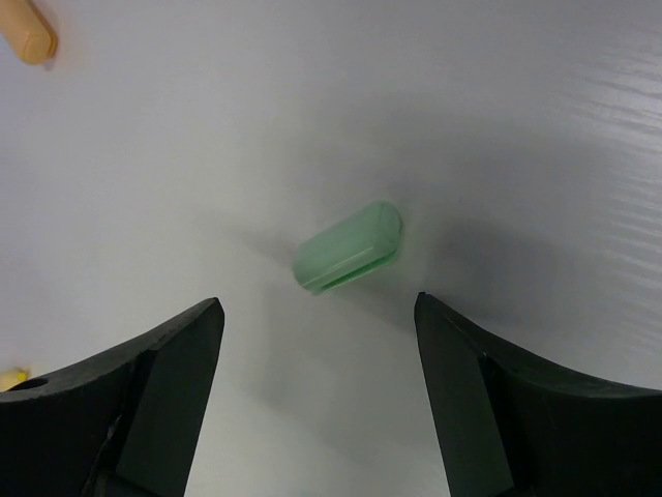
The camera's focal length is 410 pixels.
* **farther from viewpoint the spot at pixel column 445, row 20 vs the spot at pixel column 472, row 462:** spot at pixel column 445, row 20
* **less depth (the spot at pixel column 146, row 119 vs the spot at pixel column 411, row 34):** spot at pixel column 411, row 34
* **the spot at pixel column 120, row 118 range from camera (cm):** 21.5
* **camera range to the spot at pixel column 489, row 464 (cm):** 8.0
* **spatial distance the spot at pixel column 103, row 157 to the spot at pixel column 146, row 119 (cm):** 4.5
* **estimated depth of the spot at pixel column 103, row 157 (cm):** 22.9
